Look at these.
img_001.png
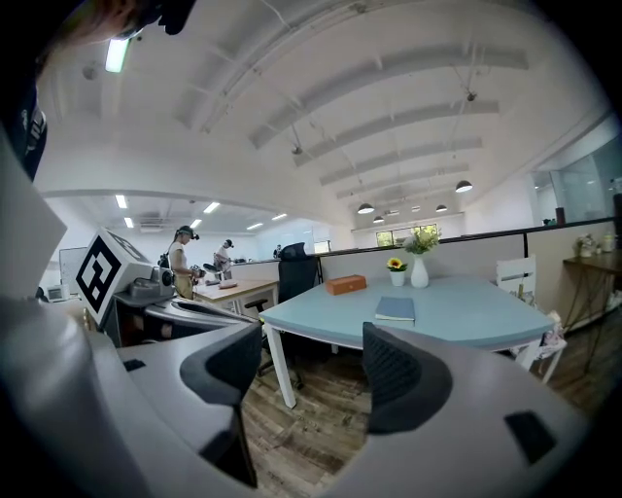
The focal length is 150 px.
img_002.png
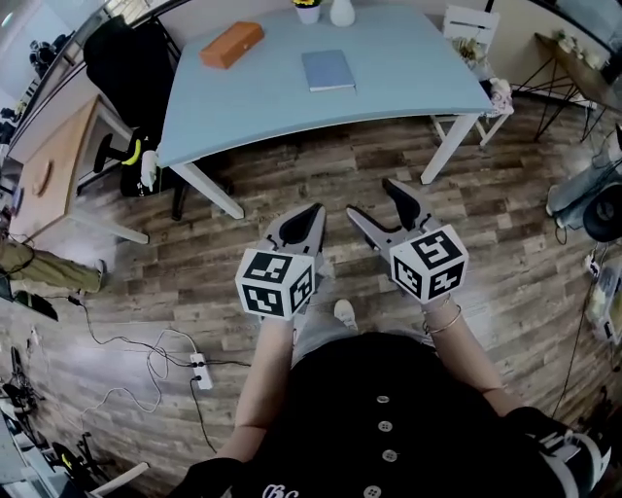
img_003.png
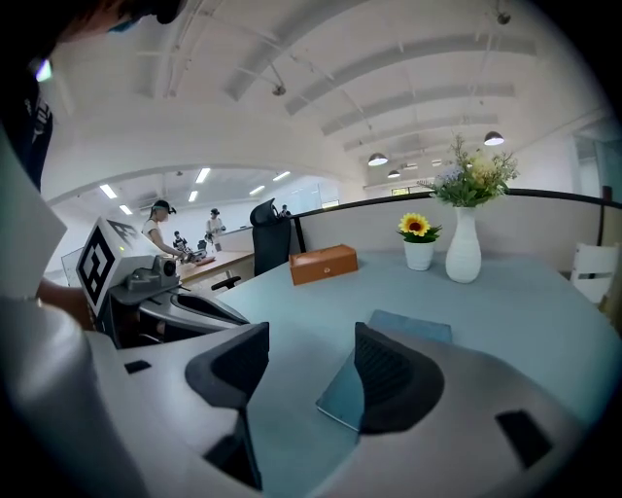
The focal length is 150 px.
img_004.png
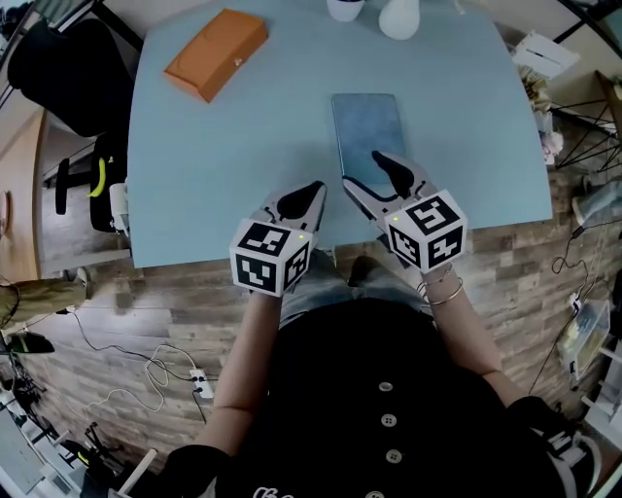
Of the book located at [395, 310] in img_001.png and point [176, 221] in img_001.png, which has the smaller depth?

the book located at [395, 310] in img_001.png

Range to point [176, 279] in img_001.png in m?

1.26 metres

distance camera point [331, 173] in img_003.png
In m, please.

4.27 metres

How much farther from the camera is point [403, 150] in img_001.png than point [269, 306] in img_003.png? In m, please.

3.02 metres

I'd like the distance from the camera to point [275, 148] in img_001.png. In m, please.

2.99 metres

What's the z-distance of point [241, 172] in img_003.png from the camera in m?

4.06 metres

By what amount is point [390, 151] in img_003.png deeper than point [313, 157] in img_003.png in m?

0.79 metres

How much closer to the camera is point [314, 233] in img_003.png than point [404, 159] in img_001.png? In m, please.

2.61 metres

